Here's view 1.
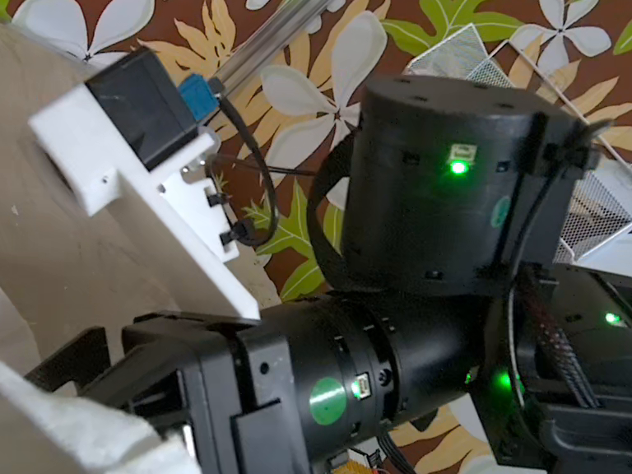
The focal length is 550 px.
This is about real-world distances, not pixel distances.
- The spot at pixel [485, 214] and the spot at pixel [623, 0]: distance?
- Roughly 662 mm
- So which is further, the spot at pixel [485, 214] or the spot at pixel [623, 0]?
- The spot at pixel [623, 0]
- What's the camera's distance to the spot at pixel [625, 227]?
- Roughly 681 mm
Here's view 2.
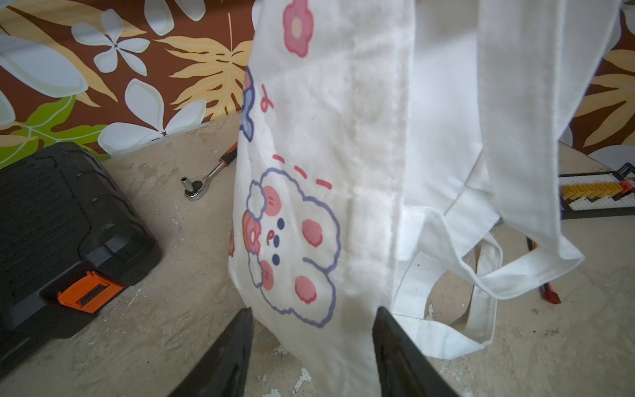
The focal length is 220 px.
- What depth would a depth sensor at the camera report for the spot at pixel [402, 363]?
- Roughly 67 mm
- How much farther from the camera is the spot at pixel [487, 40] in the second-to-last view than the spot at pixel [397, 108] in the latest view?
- 687 mm
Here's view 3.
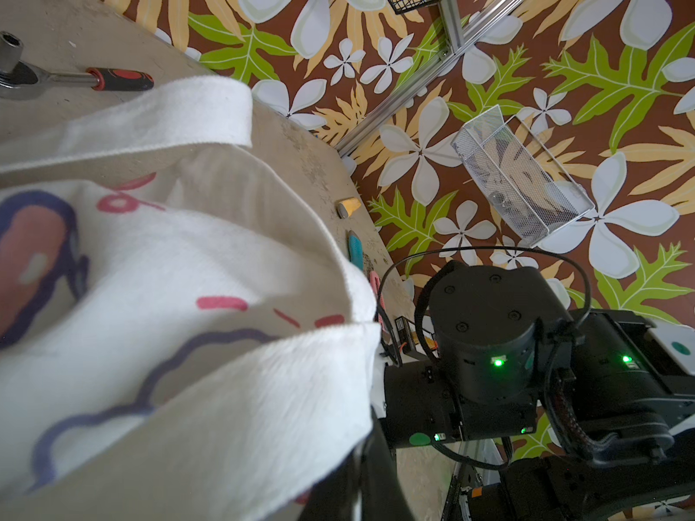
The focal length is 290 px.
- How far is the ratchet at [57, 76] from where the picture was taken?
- Roughly 254 mm
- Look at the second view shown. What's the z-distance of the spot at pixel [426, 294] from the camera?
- Roughly 268 mm
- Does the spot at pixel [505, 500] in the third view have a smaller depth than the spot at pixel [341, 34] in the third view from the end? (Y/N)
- Y
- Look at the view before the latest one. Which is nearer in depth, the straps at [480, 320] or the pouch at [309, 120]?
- The pouch
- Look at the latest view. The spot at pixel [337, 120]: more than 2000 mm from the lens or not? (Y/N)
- N
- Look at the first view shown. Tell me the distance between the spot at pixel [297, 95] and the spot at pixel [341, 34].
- Roughly 101 mm
